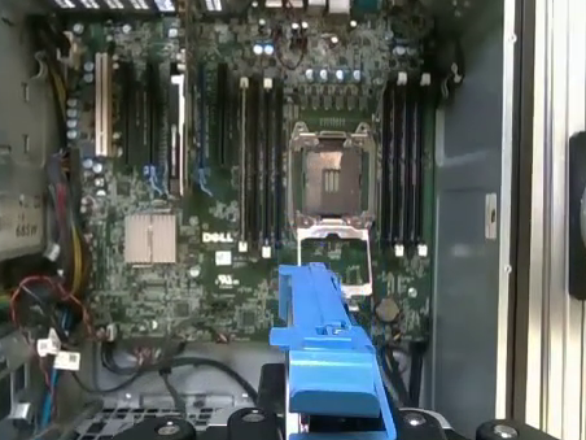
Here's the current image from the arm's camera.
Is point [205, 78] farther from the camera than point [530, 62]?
yep
